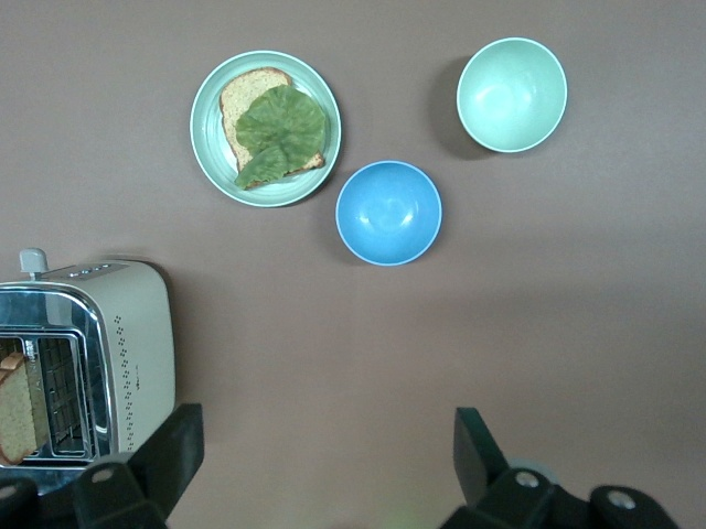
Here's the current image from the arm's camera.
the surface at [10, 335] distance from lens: 0.45m.
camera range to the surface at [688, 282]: 0.61m.
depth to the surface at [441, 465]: 0.67m.
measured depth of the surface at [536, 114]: 0.56m.
